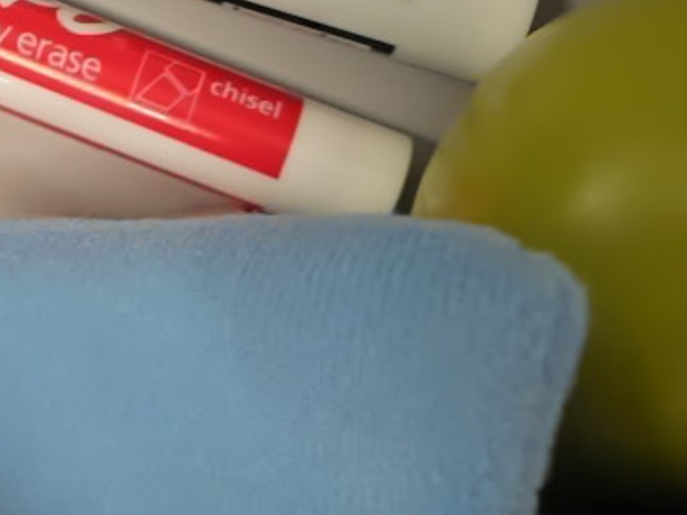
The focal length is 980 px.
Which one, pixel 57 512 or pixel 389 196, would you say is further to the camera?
pixel 389 196

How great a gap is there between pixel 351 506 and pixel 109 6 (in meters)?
0.098

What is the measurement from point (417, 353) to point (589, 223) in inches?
1.51

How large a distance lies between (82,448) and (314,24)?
7.5cm

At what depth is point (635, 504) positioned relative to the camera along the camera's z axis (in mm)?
120

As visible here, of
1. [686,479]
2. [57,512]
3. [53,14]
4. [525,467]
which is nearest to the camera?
[525,467]

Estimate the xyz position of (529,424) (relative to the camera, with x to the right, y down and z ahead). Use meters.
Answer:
(0.013, 0.012, 0.070)

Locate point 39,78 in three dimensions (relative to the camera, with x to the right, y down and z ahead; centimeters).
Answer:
(-4.2, -2.5, 13.6)

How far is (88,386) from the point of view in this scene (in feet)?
0.293

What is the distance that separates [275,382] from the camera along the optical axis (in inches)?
3.01

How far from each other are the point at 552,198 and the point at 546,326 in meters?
0.037

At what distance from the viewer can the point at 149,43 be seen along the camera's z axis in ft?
0.459

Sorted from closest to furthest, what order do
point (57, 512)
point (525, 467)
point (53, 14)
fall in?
point (525, 467) < point (57, 512) < point (53, 14)

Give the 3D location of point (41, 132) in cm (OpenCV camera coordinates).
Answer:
(-4.7, -1.9, 15.2)

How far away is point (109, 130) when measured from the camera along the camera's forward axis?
13.9 cm

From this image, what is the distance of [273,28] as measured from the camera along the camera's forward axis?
0.147m

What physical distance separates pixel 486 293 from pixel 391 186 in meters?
0.072

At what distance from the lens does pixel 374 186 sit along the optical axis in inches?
5.60

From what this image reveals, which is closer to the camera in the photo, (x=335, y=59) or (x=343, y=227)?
(x=343, y=227)

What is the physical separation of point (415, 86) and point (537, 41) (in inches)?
1.30

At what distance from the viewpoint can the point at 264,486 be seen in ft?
0.251

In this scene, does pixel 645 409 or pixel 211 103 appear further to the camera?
pixel 211 103

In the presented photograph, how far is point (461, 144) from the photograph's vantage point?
0.119 m
